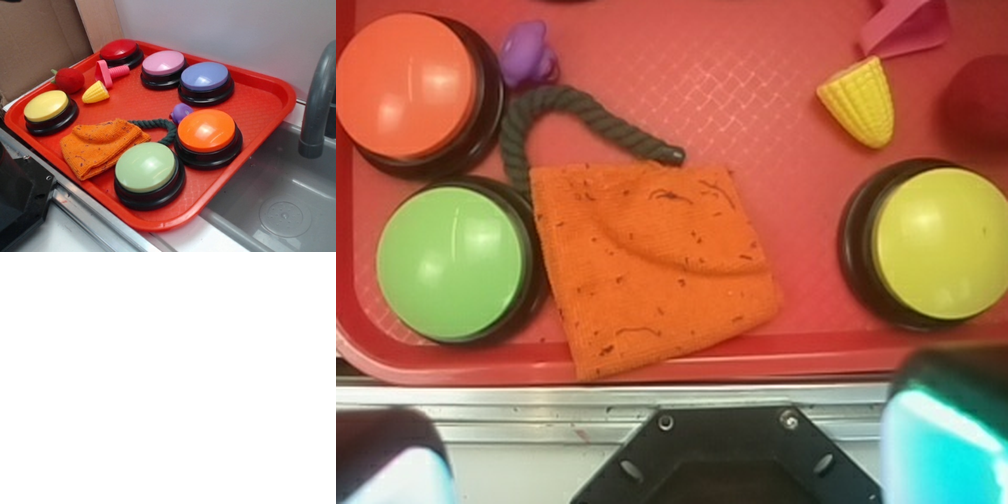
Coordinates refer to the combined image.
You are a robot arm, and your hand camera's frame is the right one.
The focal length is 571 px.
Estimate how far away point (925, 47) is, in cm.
29.9
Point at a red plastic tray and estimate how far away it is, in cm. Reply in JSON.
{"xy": [719, 74], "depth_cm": 30.0}
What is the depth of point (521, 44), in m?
0.280
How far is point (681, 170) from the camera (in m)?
0.286
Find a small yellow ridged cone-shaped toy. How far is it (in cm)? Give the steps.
Location: (860, 101)
Endpoints: (844, 69), (883, 148)
Size in pixels = √((883 - 844)² + (148 - 69)²) = 88 px
True size ≈ 4.4 cm
Distance from the camera = focal length × true size / size in pixels = 571 × 4.4 / 88 = 28.6 cm
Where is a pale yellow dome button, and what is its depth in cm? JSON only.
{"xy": [946, 242], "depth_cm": 26.2}
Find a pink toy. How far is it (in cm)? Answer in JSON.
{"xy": [907, 4], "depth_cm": 26.6}
